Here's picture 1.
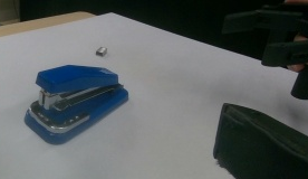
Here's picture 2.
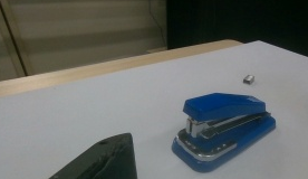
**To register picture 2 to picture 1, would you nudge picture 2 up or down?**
Up

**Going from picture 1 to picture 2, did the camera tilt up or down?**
Up

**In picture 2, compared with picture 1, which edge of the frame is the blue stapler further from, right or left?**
Left

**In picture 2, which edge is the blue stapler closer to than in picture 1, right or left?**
Right

